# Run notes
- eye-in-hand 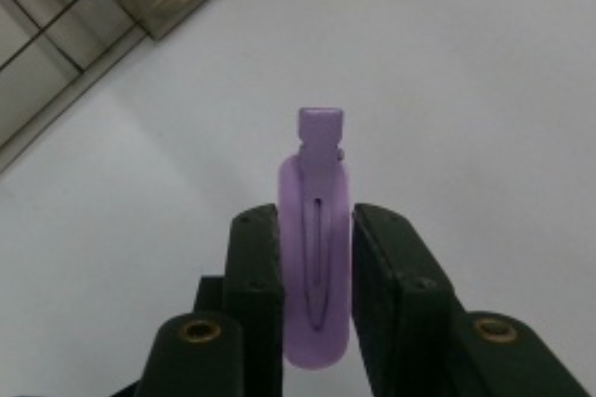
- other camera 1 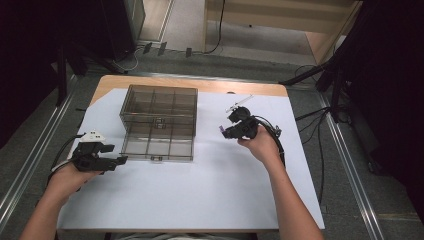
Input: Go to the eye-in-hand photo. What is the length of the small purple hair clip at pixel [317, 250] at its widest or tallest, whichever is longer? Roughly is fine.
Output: About 5 cm
